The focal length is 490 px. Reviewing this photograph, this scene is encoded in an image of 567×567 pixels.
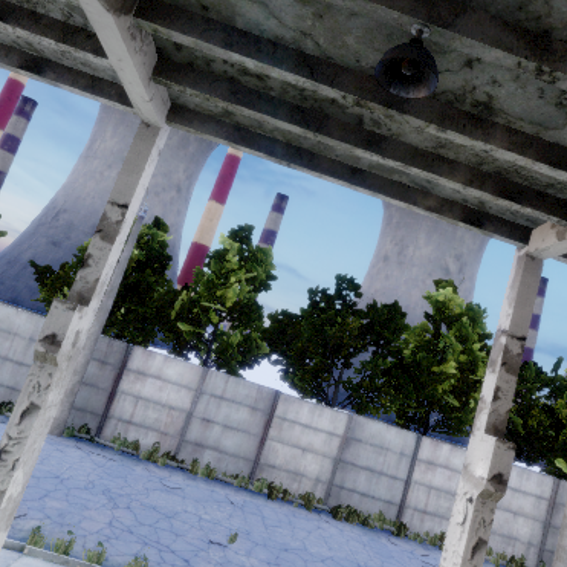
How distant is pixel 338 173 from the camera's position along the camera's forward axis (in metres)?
7.16

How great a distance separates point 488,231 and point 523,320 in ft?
4.63

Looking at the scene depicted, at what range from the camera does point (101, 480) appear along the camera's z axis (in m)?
15.1

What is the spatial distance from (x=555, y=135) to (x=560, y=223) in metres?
1.60

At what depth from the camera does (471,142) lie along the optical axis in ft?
17.2

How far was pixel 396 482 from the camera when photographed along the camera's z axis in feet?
63.9

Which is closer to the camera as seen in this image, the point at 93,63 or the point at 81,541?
the point at 93,63

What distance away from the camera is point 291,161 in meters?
7.15

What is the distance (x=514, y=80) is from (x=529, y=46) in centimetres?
63

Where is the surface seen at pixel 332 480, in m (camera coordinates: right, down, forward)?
(2.00, 7.72, 19.26)

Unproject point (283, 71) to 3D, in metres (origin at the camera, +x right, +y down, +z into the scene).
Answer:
(0.02, -2.26, 5.17)

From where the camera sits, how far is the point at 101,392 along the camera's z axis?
1941cm

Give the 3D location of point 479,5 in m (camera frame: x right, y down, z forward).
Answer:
(1.64, -2.32, 3.92)

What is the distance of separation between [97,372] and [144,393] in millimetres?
1968

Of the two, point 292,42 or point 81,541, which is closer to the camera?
point 292,42

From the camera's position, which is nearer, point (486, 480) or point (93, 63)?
point (486, 480)

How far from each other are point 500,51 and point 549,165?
1.78 metres

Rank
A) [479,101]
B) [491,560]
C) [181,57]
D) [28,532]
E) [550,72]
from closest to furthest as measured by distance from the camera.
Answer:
1. [550,72]
2. [479,101]
3. [181,57]
4. [28,532]
5. [491,560]

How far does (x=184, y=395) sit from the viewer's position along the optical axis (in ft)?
64.3

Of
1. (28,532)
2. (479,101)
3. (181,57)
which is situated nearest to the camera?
(479,101)

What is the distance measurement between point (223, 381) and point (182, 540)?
7558 mm

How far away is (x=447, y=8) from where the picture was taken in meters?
3.95

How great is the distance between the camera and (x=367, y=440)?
64.4ft
